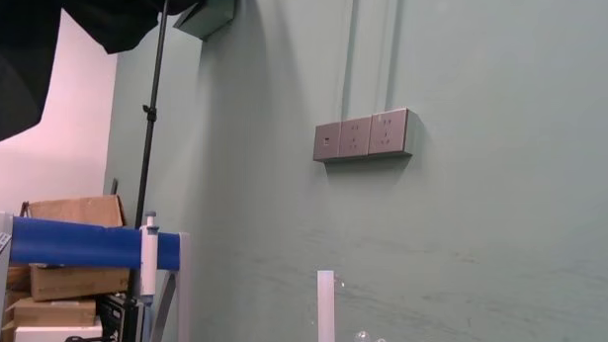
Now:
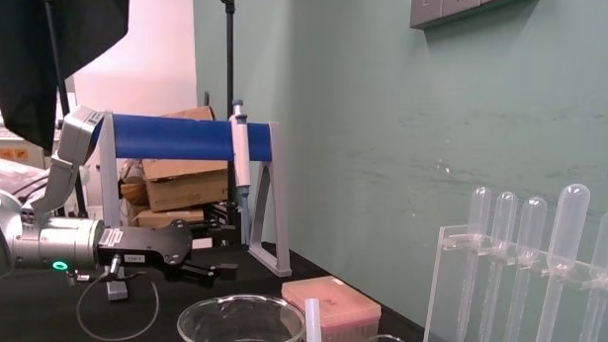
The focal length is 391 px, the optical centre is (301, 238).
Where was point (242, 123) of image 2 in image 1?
[153, 233]
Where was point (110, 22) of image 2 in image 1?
[22, 111]
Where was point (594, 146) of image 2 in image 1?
[454, 278]
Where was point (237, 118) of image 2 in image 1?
[149, 228]
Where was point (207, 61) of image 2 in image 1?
[120, 151]
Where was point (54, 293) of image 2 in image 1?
out of view
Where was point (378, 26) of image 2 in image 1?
[286, 152]
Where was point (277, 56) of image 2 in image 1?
[192, 160]
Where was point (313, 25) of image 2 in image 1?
[229, 140]
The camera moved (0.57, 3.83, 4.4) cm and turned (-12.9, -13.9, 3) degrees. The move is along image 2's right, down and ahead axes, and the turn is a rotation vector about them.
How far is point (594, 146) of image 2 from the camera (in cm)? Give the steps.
Match in image 1: (454, 278)
Lens distortion: small
With the camera's turn undone = (454, 278) rotated by (12.9, 13.9, -3) degrees = (579, 177)
Disparity in y = 177 − 146 = 31 px
Pixels from centre = 177 − 238 = -61 px
Depth = (focal length × move down − pixels from centre × move ahead) / disparity = (391 × 3.83 − (-61) × 4.4) / 31 = (1497.53 − (-268.4)) / 31 = 1765.93 / 31 = 57.0 cm
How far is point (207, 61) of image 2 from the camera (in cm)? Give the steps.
Match in image 1: (120, 151)
Lens distortion: small
With the camera's turn undone = (120, 151) rotated by (12.9, 13.9, -3) degrees = (210, 71)
Disparity in y = 71 − 61 = 10 px
Pixels from centre = 71 − 238 = -167 px
Depth = (focal length × move down − pixels from centre × move ahead) / disparity = (391 × 3.83 − (-167) × 4.4) / 10 = (1497.53 − (-734.8)) / 10 = 2232.33 / 10 = 223.2 cm
